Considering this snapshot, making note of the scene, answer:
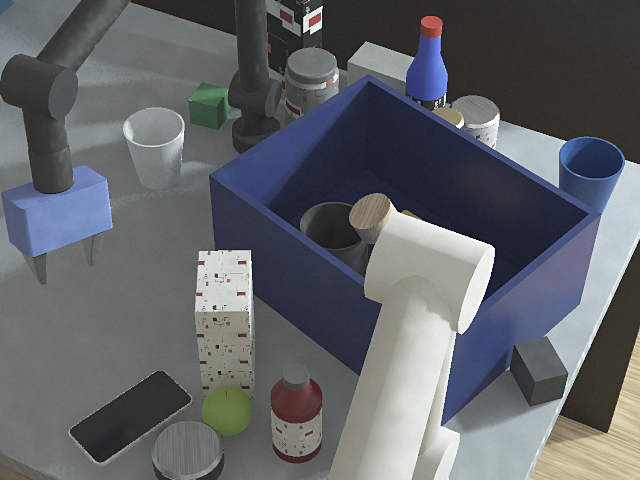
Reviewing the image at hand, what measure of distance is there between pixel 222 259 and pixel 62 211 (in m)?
0.206

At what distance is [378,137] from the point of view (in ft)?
5.698

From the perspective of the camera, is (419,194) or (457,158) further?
(419,194)

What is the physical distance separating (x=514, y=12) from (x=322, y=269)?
0.740 m

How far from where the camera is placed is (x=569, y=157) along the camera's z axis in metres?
1.725

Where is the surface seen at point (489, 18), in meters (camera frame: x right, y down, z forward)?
(0.285, -0.372, 2.016)

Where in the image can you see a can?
(188, 452)

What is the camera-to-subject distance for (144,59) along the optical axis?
1994 mm

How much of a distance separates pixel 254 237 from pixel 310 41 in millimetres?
429

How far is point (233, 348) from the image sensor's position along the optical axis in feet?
4.686

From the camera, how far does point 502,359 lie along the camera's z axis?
151.1 centimetres

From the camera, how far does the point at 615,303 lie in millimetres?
2309

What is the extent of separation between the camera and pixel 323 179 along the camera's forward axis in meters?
1.733

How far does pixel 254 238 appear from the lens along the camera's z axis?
1.545 metres

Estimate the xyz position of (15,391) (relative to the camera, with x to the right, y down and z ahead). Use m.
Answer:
(-0.384, 0.191, 1.511)

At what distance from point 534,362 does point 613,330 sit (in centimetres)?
92.9

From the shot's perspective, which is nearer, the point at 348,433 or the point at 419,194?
the point at 348,433

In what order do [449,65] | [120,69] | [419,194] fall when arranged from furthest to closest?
1. [449,65]
2. [120,69]
3. [419,194]

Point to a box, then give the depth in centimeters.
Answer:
(225,320), 139.2 centimeters
